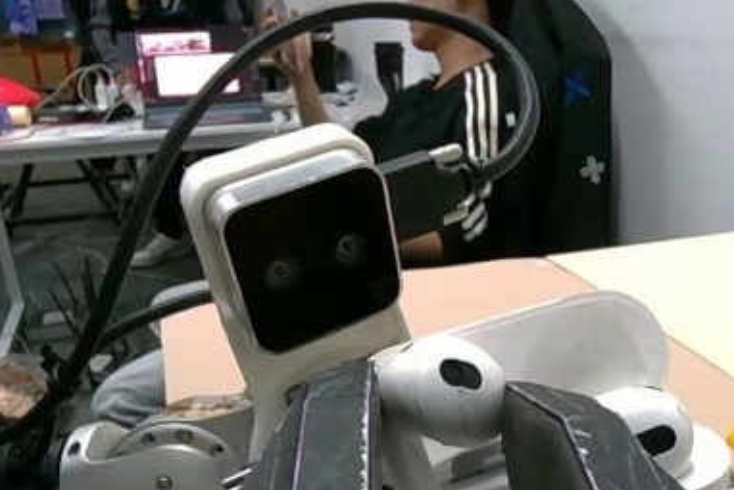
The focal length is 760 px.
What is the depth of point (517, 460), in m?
0.094
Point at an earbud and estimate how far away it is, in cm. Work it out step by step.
Position in the image: (656, 416)
Endpoints: (625, 388), (691, 453)
Span in pixels = √((691 − 625)² + (453 − 388)²) = 93 px
Actual span ≈ 1.5 cm
Depth = focal length × actual span / span in pixels = 760 × 1.5 / 93 = 12.3 cm
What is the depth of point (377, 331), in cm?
19.9
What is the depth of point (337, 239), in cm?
18.3
